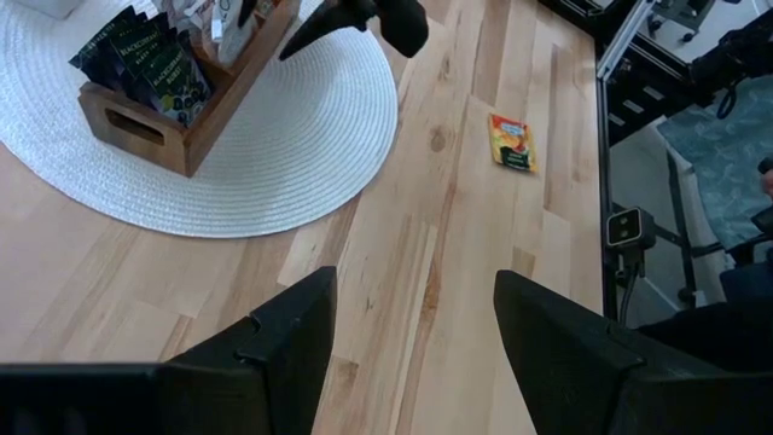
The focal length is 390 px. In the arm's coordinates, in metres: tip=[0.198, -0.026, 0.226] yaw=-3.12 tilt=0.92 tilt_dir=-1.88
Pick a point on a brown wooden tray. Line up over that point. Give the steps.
Brown wooden tray: pixel (127, 125)
Spot straight below the gripper: (284, 381)
Error right in the picture ~ -0.144 m
Error up in the picture ~ 0.164 m
Picture right, in the arm's axes = (cos(yaw), sin(yaw)) = (cos(-3.12), sin(-3.12)) = (-1.000, -0.022)
Picture up, in the arm's axes = (-sin(yaw), cos(yaw)) = (0.022, -1.000)
Move = error right * picture right + error up * picture up = -0.144 * (-1.000, -0.022) + 0.164 * (0.022, -1.000) = (0.148, -0.161) m
Target = tip + move = (0.198, -0.026) + (0.148, -0.161) = (0.346, -0.187) m
Distance to move = sqrt(0.148**2 + (-0.161)**2) = 0.219 m
Lined up to begin with (within 0.02 m)? 0.219 >= 0.02, so no
